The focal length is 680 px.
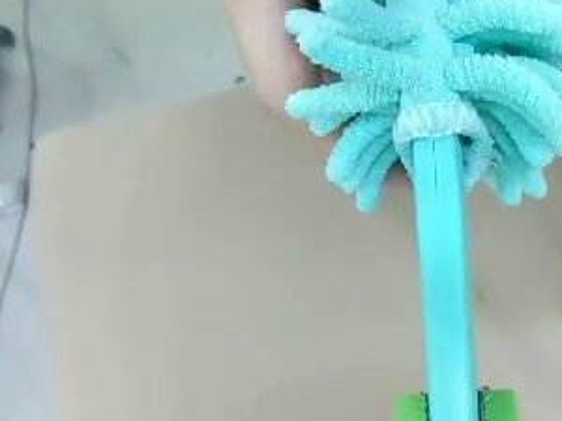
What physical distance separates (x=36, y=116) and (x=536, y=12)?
1.645m

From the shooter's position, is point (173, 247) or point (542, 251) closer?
point (542, 251)

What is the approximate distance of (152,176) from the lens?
0.493 m

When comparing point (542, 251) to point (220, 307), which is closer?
point (542, 251)

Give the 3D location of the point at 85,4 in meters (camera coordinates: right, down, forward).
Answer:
(-0.514, -0.521, 1.653)

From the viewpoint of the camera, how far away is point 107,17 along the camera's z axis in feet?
5.325

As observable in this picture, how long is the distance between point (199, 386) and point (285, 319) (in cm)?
7.7

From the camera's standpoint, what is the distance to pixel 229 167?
0.478 meters

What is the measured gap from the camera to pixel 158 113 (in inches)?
19.76

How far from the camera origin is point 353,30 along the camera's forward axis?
0.133 metres

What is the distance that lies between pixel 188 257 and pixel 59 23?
4.578 feet

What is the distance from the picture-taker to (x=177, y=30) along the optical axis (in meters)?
1.556

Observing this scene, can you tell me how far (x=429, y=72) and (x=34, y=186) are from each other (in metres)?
0.450

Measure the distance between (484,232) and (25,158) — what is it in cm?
141.2

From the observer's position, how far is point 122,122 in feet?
1.670

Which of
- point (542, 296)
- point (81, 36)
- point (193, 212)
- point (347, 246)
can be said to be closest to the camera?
point (542, 296)

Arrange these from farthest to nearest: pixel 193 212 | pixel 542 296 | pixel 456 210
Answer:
pixel 193 212 → pixel 542 296 → pixel 456 210

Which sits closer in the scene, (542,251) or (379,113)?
(379,113)

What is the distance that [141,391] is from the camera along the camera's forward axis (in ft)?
1.524

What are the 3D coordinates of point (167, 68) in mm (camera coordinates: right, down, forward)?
(-267, -325, 1541)

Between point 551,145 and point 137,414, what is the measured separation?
398 mm

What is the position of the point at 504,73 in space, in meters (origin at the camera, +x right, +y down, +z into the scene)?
(0.043, -0.027, 0.126)

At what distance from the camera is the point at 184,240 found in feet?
1.563
